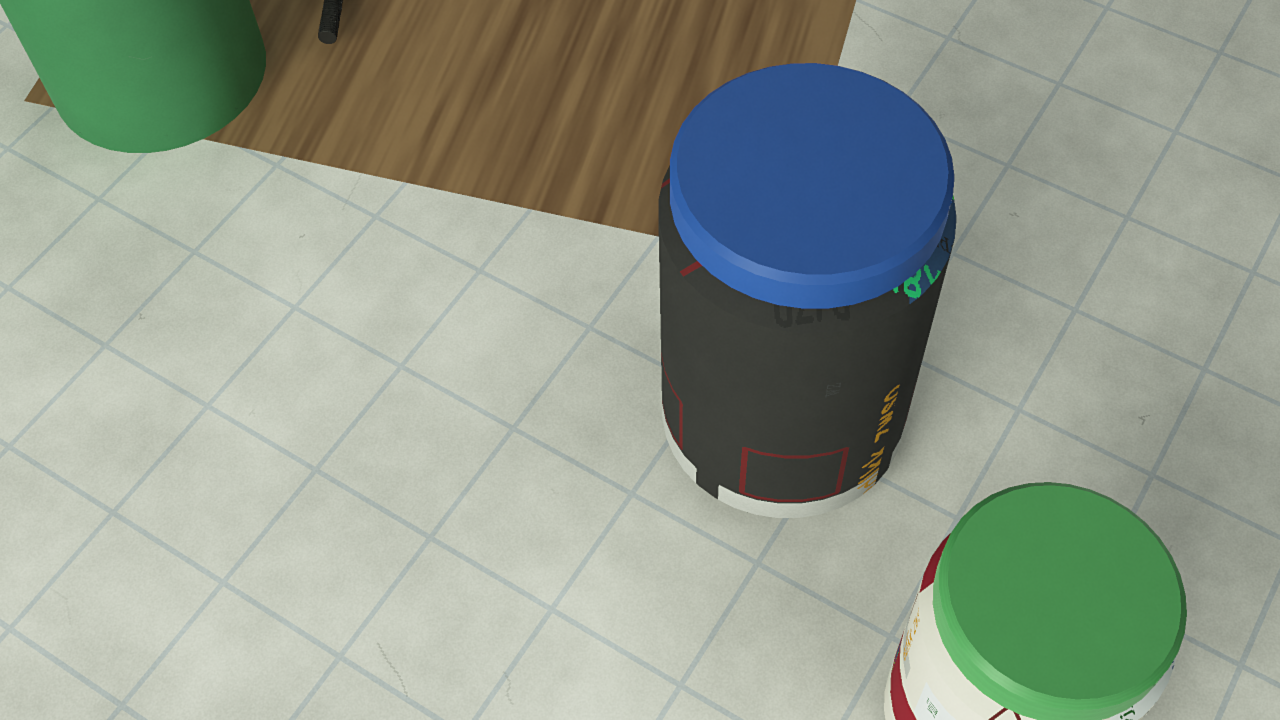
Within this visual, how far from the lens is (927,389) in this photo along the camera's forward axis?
52.9 centimetres

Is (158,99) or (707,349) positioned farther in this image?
(158,99)

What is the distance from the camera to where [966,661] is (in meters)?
0.372

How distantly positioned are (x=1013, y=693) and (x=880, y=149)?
149 mm

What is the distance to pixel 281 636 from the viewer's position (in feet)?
1.592

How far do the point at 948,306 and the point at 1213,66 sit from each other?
0.168 meters

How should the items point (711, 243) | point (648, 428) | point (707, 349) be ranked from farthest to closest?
point (648, 428)
point (707, 349)
point (711, 243)

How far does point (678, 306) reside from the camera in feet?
1.401

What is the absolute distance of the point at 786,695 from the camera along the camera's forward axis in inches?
18.54

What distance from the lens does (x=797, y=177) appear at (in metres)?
0.402

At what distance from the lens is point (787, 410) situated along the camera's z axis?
0.436 metres

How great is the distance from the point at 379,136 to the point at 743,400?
23.3cm

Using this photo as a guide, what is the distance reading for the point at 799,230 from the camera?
39.3 centimetres

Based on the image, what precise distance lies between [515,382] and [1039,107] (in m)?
0.242

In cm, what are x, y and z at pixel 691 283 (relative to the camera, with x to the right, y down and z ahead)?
(1.4, -2.1, 40.9)

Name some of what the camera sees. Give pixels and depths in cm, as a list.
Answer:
- bolt [330,21]: 61.4 cm

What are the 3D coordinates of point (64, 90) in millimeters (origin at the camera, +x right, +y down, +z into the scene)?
(-222, -104, 571)

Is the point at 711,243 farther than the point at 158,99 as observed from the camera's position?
No
